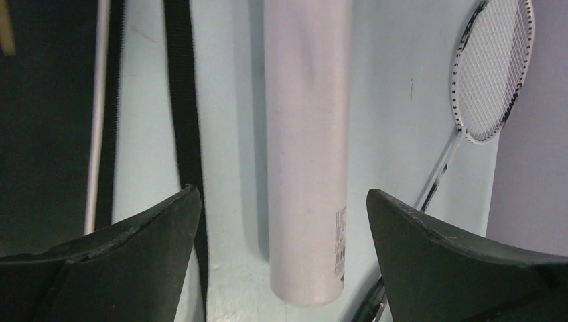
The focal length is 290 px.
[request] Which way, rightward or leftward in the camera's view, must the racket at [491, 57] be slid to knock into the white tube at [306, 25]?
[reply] Leftward
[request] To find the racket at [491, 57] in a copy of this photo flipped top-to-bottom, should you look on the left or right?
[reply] Right
